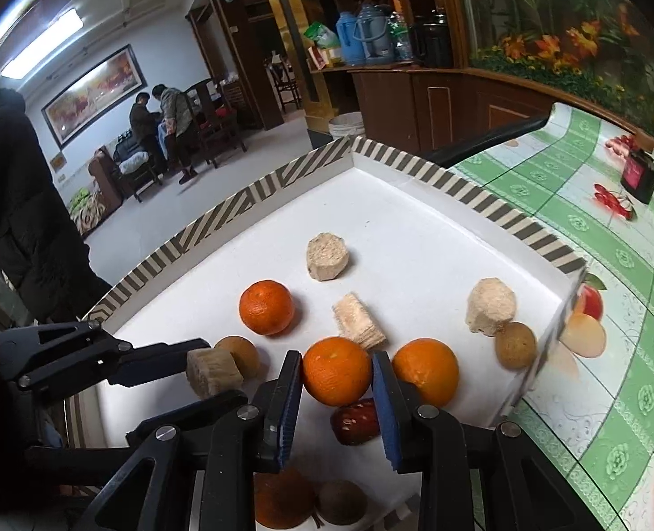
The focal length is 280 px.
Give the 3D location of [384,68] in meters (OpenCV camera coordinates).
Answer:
(0.269, -0.971, 1.074)

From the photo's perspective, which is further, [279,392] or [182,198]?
[182,198]

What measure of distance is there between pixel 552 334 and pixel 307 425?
133mm

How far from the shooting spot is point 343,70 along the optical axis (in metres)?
1.31

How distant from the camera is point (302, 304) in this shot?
172mm

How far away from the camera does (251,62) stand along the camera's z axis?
2.65 m

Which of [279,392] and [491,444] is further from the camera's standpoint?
[279,392]

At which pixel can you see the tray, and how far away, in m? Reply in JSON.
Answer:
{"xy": [258, 192], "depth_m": 0.217}

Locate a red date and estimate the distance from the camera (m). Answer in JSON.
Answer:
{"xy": [357, 420], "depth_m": 0.106}

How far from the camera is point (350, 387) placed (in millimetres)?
102

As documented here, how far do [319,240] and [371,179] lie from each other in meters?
0.10

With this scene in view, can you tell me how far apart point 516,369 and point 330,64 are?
6.090ft

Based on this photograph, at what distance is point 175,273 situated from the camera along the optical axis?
0.674ft

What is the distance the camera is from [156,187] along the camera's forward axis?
3.03 m

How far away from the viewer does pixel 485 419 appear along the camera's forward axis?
4.03 inches

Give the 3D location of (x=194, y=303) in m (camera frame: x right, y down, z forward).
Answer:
(-0.101, 0.027, 0.191)

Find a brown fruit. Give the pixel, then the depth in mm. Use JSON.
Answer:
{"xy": [516, 345], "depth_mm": 106}

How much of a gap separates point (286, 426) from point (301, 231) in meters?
0.16

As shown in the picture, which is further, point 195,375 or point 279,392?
point 195,375

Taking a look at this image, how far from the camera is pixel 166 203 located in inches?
98.35
